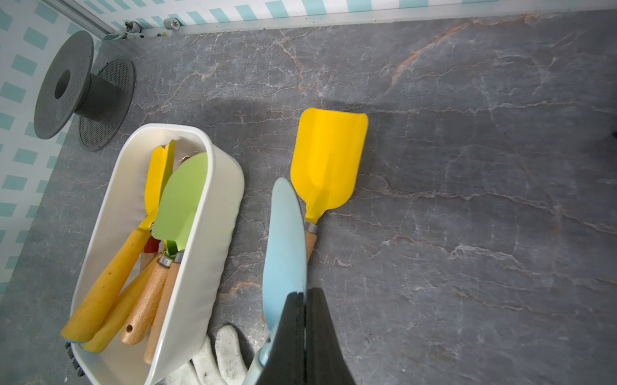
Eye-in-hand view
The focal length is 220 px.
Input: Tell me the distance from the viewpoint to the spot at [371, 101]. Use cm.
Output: ~21.6cm
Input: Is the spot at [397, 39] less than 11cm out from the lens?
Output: no
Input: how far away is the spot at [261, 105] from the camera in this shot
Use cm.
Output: ~27.5cm
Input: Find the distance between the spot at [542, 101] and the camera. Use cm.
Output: ~16.2cm
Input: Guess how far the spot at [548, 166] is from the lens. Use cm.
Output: ~15.4cm
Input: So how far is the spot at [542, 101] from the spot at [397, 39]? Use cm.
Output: ~12.9cm
